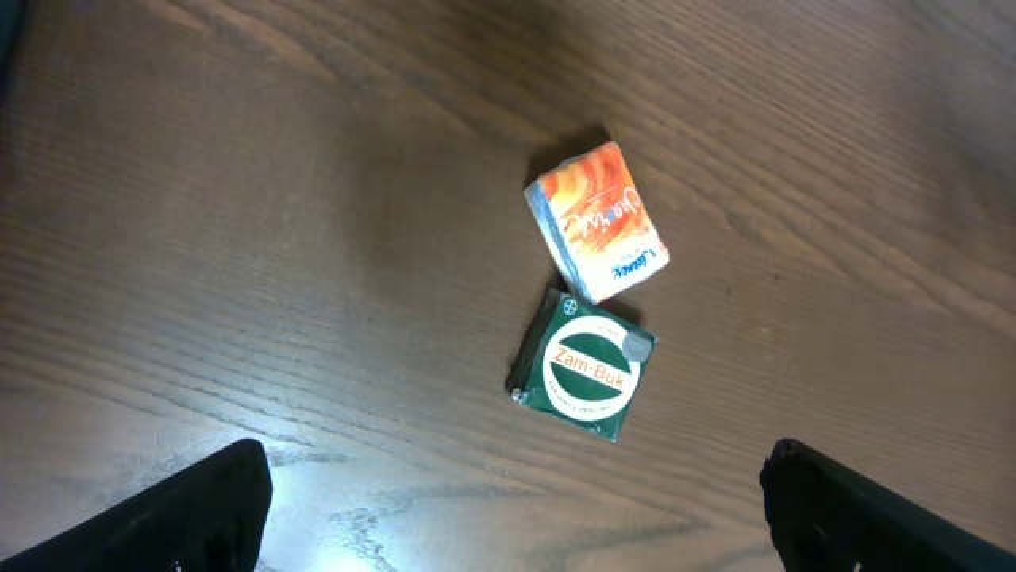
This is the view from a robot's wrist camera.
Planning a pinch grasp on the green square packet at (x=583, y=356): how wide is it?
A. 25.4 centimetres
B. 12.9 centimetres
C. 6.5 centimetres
C
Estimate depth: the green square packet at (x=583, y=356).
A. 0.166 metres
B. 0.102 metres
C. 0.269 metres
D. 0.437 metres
C
